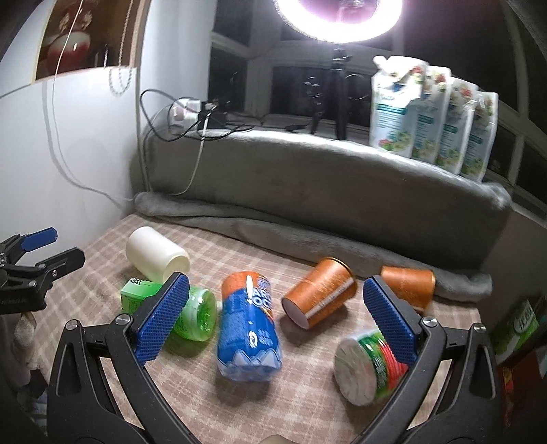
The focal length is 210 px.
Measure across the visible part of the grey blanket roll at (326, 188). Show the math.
True size ~ 21.0 cm
Opposite edges: (306, 260), (340, 141)
Size in the image = sqrt((340 - 306)**2 + (260 - 141)**2) = 124 px
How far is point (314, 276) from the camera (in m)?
0.258
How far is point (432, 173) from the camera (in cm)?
26.5
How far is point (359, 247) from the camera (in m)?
0.331
